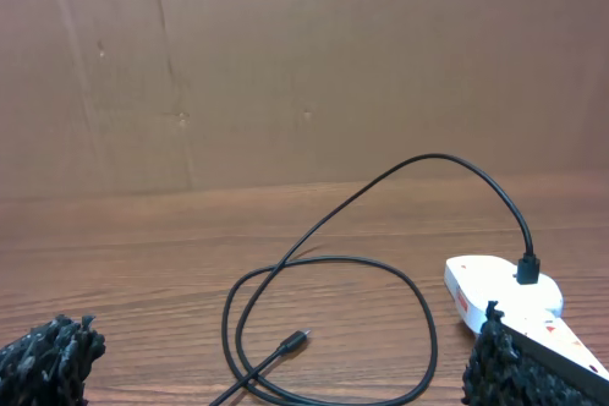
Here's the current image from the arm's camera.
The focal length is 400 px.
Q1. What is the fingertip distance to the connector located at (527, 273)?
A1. 10.3 in.

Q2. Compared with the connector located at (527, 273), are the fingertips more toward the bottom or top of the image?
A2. Bottom.

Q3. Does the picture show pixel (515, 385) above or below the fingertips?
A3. Below.

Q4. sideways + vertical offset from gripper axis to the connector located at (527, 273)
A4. Right 6.9 in; down 3.9 in.

